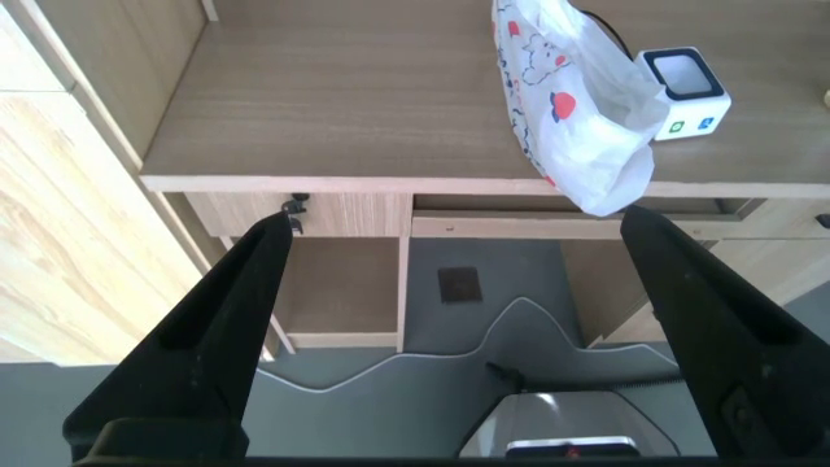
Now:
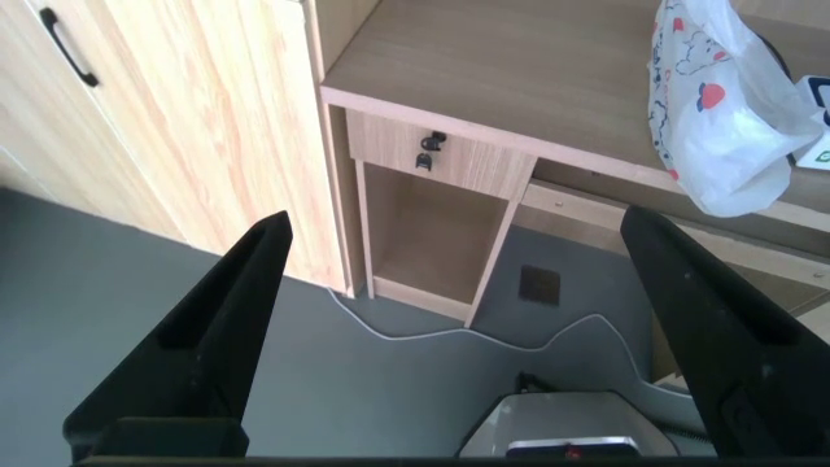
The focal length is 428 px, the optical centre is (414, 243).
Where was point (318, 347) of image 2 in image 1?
[247, 426]
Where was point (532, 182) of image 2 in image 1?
[415, 214]
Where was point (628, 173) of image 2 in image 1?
[506, 188]
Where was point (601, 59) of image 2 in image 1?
[451, 66]
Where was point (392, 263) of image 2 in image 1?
[303, 313]
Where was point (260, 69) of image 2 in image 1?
[52, 173]
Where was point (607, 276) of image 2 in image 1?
[520, 257]
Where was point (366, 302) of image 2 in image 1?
[288, 360]
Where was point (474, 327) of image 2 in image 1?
[407, 349]
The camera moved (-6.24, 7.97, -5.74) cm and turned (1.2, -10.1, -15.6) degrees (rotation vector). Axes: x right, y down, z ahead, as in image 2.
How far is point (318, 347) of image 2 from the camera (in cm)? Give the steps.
Same point in image 1: (247, 426)
Lens distortion: small
Without the rotation = (247, 426) rotated by (-1.2, 10.1, 15.6) degrees = (286, 386)
Shift in y = 386 − 347 = 39 px
Pixels from centre = 386 − 243 = 143 px
Depth = (focal length × move down − pixels from centre × move ahead) / shift = (428 × 7.97 − 143 × (-5.74)) / 39 = (3411.16 − (-820.82)) / 39 = 4231.98 / 39 = 108.5 cm
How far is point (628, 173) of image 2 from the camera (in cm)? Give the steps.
Same point in image 1: (506, 188)
Lens distortion: small
Without the rotation = (506, 188) rotated by (-1.2, 10.1, 15.6) degrees = (599, 233)
Shift in y = 233 − 173 = 60 px
Pixels from centre = 233 − 243 = -10 px
Depth = (focal length × move down − pixels from centre × move ahead) / shift = (428 × 7.97 − (-10) × (-5.74)) / 60 = (3411.16 − 57.4) / 60 = 3353.76 / 60 = 55.9 cm
